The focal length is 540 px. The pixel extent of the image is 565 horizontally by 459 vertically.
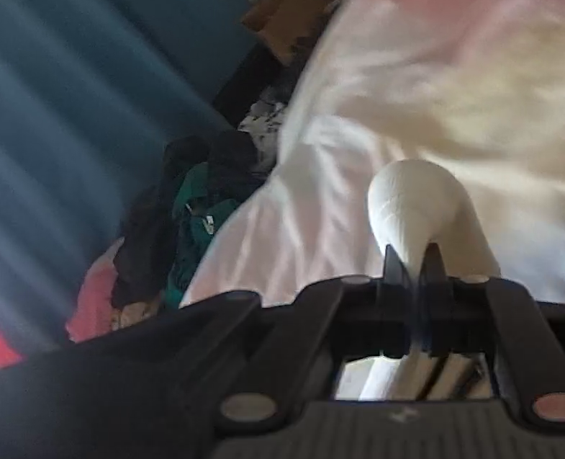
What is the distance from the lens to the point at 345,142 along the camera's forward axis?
0.590 m

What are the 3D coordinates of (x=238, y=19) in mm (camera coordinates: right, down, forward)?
(-172, -707, 1751)

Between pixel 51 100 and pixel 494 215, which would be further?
pixel 51 100

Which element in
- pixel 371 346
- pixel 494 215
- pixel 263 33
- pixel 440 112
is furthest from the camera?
pixel 263 33

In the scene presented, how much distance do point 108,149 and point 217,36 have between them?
0.527 meters

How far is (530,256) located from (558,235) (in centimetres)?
2.5

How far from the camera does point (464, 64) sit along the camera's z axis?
516mm

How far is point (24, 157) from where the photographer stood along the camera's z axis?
1583 mm

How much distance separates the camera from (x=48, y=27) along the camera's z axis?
1.560 m

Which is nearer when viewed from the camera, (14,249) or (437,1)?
(437,1)

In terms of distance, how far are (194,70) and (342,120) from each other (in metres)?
1.234

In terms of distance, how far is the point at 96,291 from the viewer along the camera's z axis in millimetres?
1524

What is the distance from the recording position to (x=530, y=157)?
0.380 metres

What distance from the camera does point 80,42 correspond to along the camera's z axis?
1.600 meters

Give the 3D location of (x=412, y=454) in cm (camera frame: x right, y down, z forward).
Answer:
(1.3, 2.5, 5.4)

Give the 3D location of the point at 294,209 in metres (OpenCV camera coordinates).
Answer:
(0.014, -0.023, 0.606)

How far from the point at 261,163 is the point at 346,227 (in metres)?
0.864

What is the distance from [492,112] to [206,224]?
964 millimetres

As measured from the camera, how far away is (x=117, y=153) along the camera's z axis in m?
1.669

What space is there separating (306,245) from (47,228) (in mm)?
1325

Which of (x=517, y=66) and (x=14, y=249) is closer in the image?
(x=517, y=66)

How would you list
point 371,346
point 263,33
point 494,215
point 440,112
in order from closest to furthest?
point 371,346 < point 494,215 < point 440,112 < point 263,33

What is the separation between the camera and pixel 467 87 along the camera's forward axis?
494 millimetres
